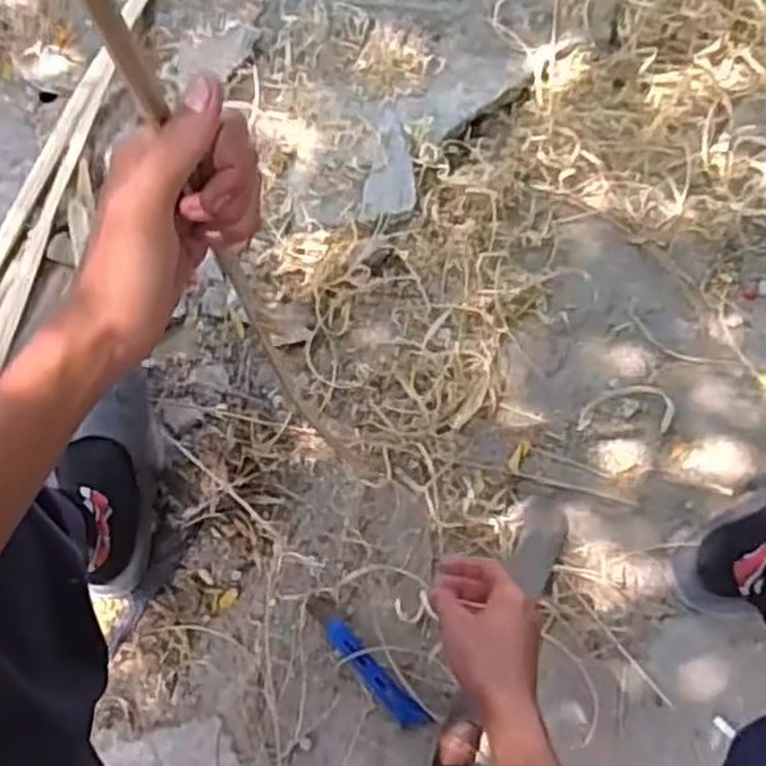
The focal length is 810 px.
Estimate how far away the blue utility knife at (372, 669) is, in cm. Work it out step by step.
Edges: (310, 598), (420, 727)
Actual span across the view ≈ 18.5 cm
Span in the image = sqrt((420 - 310)^2 + (727 - 598)^2) = 170 px
Depth = focal length * actual span / span in the image = 810 * 18.5 / 170 = 88.1 cm
